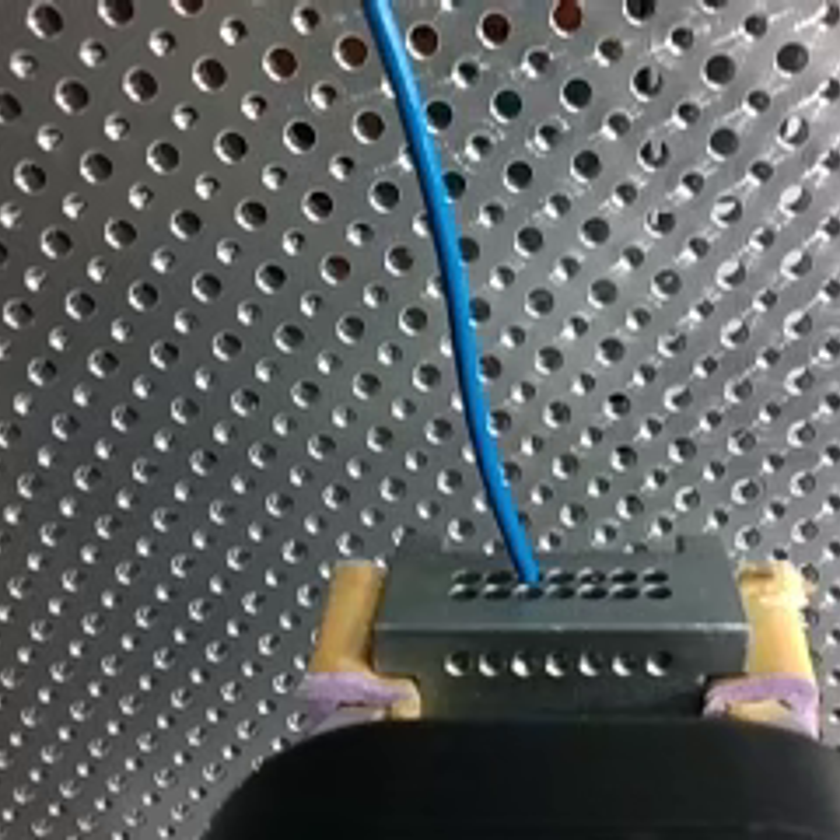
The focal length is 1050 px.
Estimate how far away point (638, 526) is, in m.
0.372
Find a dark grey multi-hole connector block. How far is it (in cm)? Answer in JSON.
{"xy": [610, 638], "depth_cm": 11.2}
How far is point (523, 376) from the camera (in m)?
0.342
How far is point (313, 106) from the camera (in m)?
0.299
